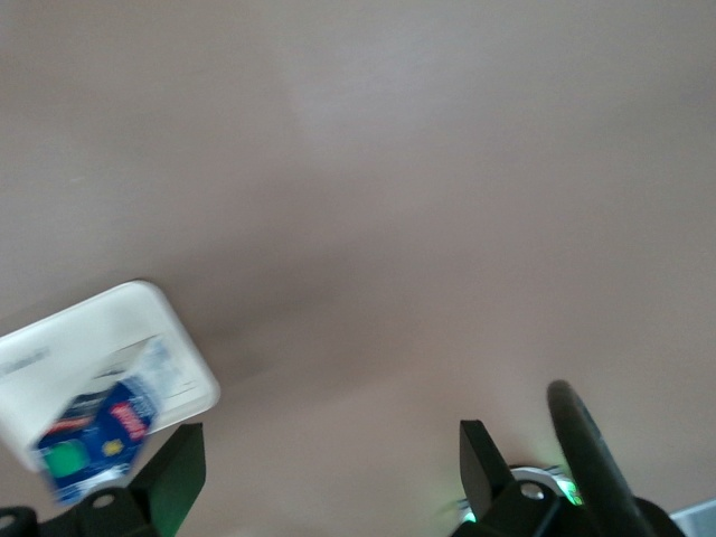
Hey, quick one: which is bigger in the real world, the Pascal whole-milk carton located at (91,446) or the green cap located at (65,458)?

Pascal whole-milk carton

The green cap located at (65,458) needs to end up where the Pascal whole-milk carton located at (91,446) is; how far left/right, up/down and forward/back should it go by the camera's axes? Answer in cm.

1.9 right, 0.7 up, 0.8 forward

